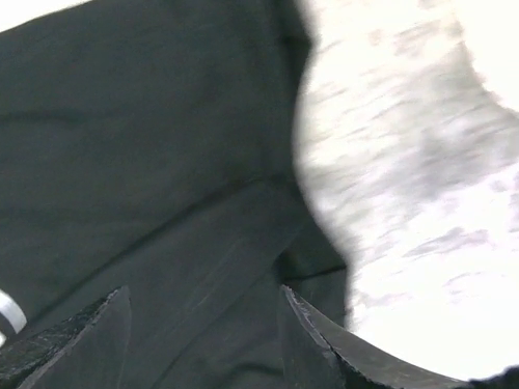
Moving forward 0.06 m along where it's aimed, does the hand stay short of the black cloth at (99, 147)?
yep
What lateral offset separates the black cloth at (99, 147) from the gripper's fingertips?
That's 0.061 m left.
